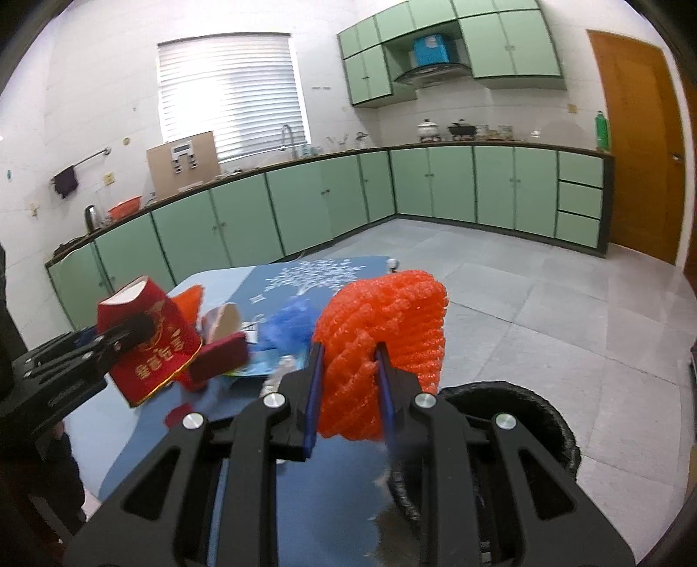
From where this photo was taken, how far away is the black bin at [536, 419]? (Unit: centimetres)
~37.1 cm.
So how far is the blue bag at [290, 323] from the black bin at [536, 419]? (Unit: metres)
~0.480 m.
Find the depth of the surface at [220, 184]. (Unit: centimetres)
~154.8 cm.
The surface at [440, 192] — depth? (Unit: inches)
~87.3 in.
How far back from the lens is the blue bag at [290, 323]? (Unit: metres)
~0.277 m.
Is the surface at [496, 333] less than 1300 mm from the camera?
Yes.
